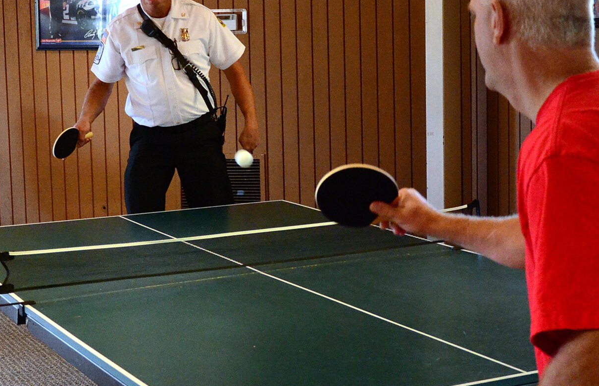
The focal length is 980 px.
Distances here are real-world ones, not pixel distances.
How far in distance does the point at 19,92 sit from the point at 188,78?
279 centimetres

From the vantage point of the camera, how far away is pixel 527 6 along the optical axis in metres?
1.20

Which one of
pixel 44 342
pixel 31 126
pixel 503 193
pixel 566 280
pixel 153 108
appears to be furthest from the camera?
pixel 31 126

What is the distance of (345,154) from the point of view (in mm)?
6664

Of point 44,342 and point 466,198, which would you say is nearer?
point 44,342

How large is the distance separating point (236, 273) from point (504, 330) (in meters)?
0.95

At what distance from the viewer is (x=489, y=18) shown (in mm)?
1248

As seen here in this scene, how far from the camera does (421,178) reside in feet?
21.2

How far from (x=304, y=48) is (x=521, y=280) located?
13.6 feet

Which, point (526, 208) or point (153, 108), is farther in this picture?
point (153, 108)

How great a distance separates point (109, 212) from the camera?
23.7ft

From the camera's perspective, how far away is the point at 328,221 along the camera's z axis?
3.93 m

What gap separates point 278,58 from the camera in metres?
6.70

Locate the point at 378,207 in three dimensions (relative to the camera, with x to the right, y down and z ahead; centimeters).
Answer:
(15, 3, 183)

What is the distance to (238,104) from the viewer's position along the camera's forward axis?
199 inches

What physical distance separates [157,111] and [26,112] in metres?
2.75

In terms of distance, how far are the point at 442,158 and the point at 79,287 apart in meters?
3.57

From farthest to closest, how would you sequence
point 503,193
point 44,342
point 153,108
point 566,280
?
point 503,193, point 153,108, point 44,342, point 566,280

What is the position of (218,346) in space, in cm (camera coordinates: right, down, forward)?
(-18, 34, 217)

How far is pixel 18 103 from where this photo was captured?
23.8ft

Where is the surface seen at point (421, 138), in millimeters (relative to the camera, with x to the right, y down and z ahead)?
(804, -357, 6430)

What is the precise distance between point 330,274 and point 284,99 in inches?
153

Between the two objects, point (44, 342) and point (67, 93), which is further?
point (67, 93)
